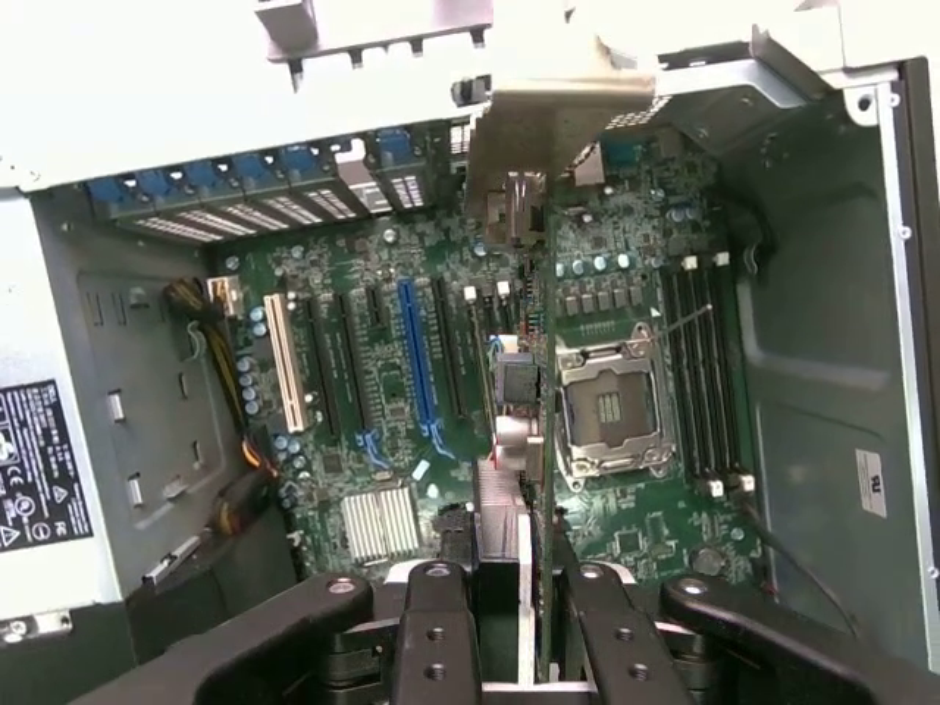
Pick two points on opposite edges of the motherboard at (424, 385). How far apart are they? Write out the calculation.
Physical size ~ 31.8 cm
Endpoints: (244, 404), (739, 354)
Apparent size = sqrt((739 - 244)**2 + (404 - 354)**2) = 498 px
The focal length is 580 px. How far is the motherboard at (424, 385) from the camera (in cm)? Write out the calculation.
Distance from the camera = focal length * physical size / apparent size = 580 * 31.8 / 498 = 37.0 cm
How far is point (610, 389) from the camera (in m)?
0.370
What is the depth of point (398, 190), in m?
0.299
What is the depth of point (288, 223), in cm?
33.6
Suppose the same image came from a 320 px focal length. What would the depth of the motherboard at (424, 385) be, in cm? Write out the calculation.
Distance from the camera = focal length * physical size / apparent size = 320 * 31.8 / 498 = 20.4 cm
